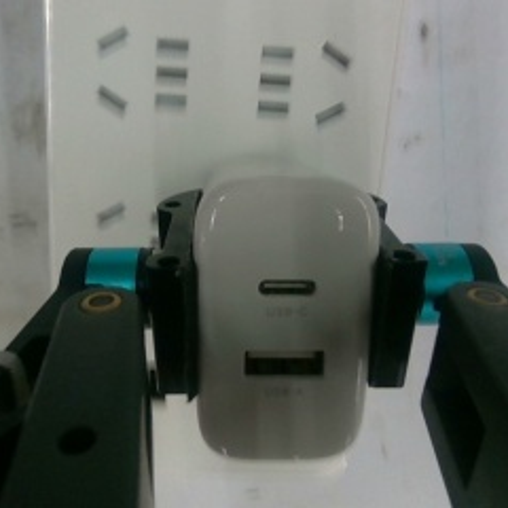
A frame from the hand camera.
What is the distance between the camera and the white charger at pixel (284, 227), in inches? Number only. 2.5
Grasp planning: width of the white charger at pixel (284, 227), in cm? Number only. 2.4
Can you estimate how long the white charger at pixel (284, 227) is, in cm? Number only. 4.1
